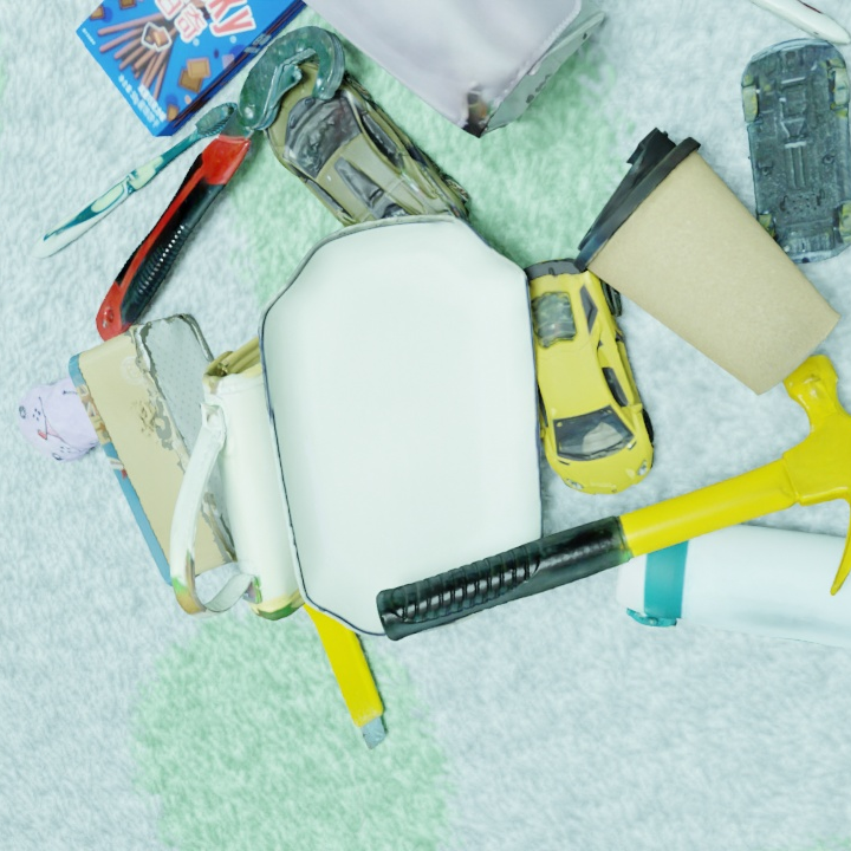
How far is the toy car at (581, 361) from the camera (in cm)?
66.1
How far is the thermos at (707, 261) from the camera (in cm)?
59.3
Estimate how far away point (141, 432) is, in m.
0.697
